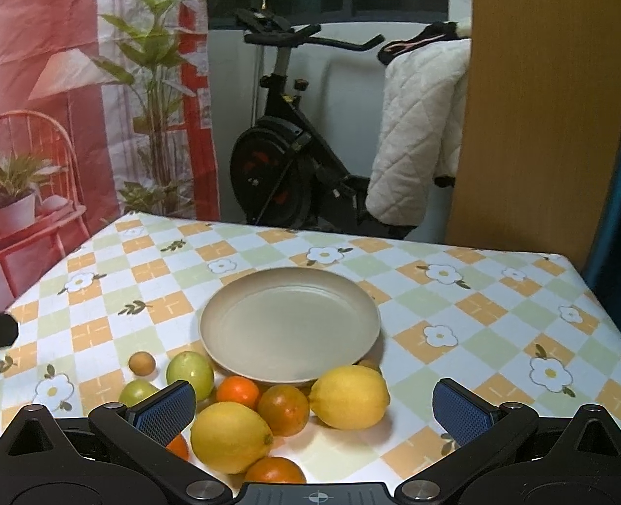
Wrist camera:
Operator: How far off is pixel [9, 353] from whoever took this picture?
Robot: 13.9 inches
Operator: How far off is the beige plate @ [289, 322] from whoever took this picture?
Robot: 16.2 inches
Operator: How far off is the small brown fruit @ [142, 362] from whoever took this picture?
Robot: 13.2 inches
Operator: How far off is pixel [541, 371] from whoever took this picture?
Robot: 13.1 inches
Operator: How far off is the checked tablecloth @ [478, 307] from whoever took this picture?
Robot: 17.3 inches
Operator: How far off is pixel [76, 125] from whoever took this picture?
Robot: 33.4 inches
